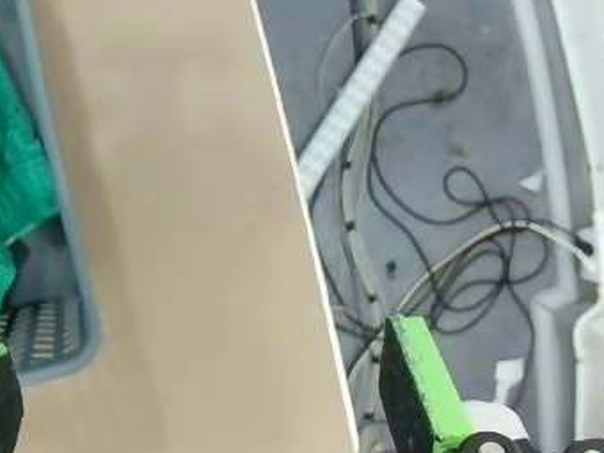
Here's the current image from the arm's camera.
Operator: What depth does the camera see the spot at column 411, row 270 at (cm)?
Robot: 151.6 centimetres
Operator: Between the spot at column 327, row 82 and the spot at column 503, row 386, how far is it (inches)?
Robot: 35.4 inches
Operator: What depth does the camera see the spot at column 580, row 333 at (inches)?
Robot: 61.4 inches
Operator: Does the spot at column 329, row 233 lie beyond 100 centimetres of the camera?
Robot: yep
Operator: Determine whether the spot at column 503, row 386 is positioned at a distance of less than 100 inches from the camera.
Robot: yep
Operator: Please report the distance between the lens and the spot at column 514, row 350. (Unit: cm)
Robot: 161.6 centimetres
